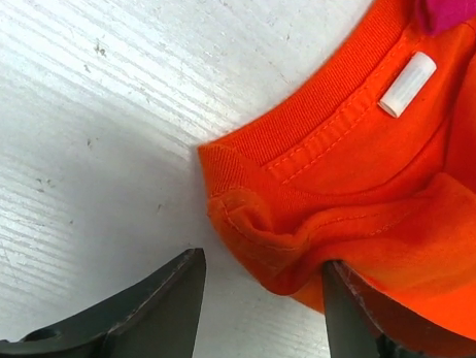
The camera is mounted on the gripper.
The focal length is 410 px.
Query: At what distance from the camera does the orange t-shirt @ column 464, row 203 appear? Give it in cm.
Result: approx. 16.6 cm
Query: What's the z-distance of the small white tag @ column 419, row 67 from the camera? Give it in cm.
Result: approx. 16.1 cm
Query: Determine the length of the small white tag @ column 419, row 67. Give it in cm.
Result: approx. 2.7 cm
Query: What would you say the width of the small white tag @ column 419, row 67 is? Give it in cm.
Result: approx. 1.1 cm
